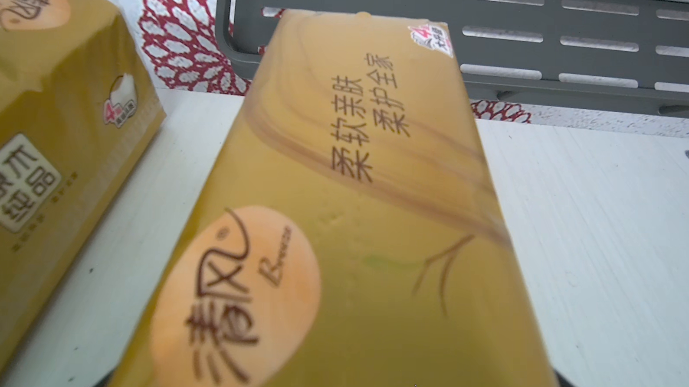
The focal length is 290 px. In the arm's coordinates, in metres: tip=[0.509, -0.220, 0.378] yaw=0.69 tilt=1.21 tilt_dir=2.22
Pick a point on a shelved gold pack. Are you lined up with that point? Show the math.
Shelved gold pack: at (54, 113)
Spot straight below the gripper: (333, 343)
Gap right in the image: about -0.112 m
Gap up in the image: about 0.060 m
Image right, in the arm's axes = (cos(yaw), sin(yaw)) = (cos(0.69), sin(0.69)) = (0.771, 0.637)
Image up, in the arm's axes = (-sin(yaw), cos(yaw)) = (-0.637, 0.771)
Move = gap right * image right + gap up * image up = -0.112 * (0.771, 0.637) + 0.060 * (-0.637, 0.771) = (-0.125, -0.025) m
New position = tip + move = (0.509, -0.220) + (-0.125, -0.025) = (0.384, -0.245) m
Length of the move = sqrt((-0.125)^2 + (-0.025)^2) = 0.127 m
Lined up (within 0.02 m)? 0.127 >= 0.02, so no
